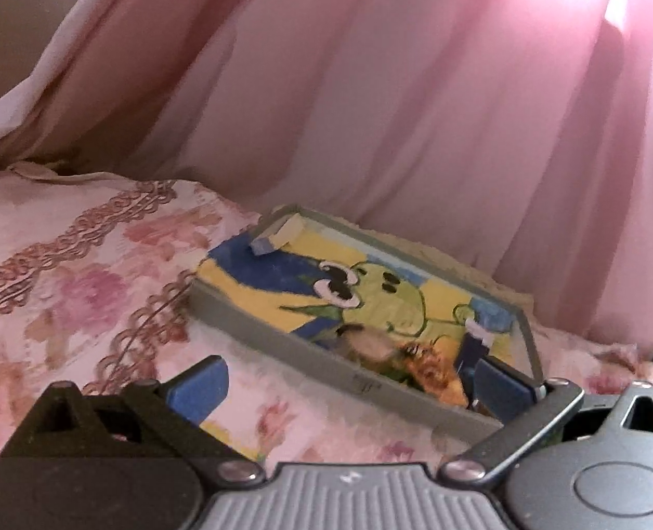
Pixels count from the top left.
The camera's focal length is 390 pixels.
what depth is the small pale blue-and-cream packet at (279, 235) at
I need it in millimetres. 480
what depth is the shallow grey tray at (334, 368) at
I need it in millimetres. 301
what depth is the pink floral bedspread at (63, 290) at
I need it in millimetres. 287
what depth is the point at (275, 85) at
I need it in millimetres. 489
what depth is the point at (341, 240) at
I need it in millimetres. 525
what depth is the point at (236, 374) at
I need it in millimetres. 296
